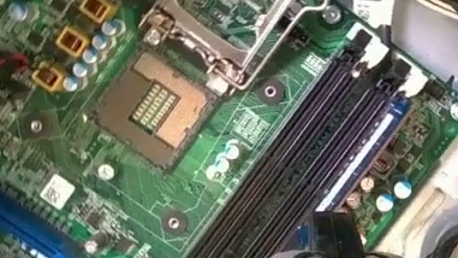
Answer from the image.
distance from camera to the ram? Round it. 19 cm.
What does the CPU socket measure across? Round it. 4 cm.
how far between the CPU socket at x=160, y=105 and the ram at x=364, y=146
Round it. 9 cm.
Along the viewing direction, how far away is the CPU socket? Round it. 21 cm.
